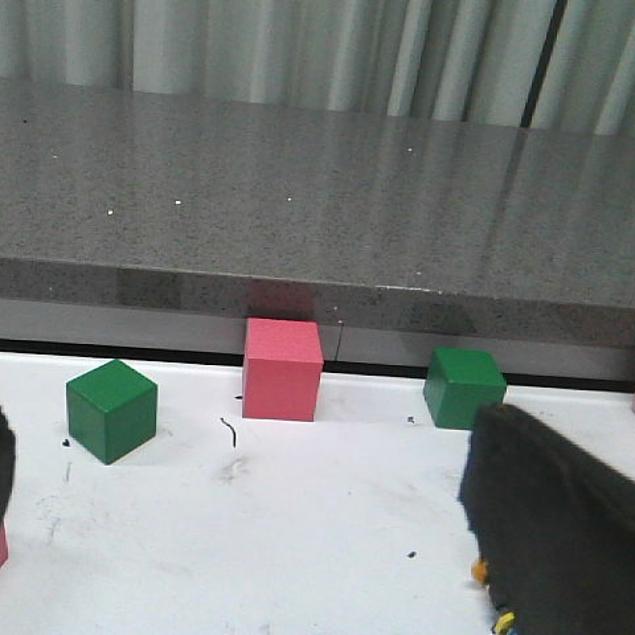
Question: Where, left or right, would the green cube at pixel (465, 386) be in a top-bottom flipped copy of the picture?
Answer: Right.

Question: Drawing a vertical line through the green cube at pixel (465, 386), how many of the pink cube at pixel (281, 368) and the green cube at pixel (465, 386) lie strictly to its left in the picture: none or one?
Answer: One.

